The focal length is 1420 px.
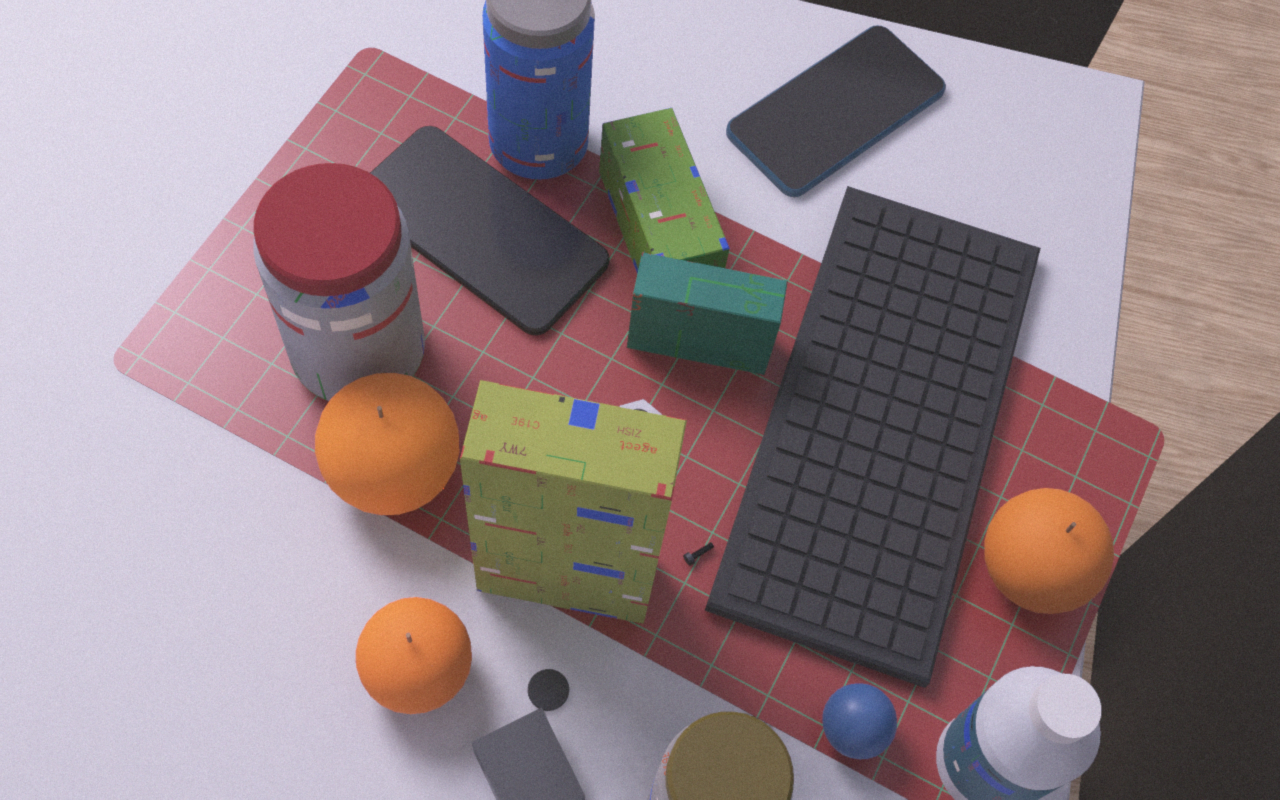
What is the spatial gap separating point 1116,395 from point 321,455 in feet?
4.51

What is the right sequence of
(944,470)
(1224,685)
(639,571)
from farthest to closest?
1. (1224,685)
2. (944,470)
3. (639,571)

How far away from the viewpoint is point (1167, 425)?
1870mm

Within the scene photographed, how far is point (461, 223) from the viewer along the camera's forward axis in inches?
35.19

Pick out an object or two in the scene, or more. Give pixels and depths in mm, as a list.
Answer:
- box (568, 498): 647 mm
- phone (835, 110): 952 mm

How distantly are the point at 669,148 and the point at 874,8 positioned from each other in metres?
0.45

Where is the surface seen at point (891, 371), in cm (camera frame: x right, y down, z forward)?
(15.2, -1.7, 85.8)

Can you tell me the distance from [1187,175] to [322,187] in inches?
64.35

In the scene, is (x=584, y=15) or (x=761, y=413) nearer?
(x=584, y=15)

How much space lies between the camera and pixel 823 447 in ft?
2.73

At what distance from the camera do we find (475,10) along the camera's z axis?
98.0cm

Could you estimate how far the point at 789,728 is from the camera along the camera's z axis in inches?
30.60

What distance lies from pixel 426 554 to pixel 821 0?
26.90 inches

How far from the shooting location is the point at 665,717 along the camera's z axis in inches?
30.57

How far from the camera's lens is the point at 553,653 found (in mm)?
788

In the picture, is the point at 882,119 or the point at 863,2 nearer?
the point at 882,119

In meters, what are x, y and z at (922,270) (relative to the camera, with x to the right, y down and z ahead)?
(0.178, -0.081, 0.891)

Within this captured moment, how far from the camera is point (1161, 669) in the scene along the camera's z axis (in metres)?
1.49
